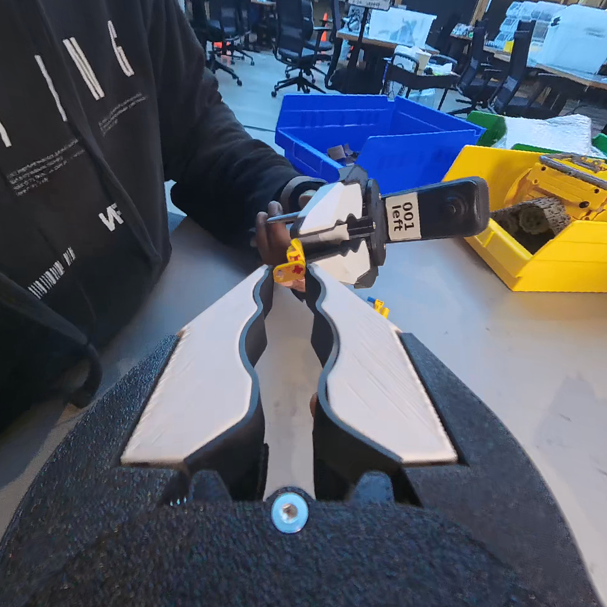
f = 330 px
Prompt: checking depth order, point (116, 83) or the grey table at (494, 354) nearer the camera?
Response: point (116, 83)

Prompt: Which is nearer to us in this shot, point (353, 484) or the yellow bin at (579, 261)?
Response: Point (353, 484) is closer to the camera.

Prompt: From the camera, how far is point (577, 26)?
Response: About 301.4 centimeters.

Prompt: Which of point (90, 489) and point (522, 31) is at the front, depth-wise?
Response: It's point (90, 489).

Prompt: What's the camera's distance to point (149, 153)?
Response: Its depth is about 27.0 centimeters.

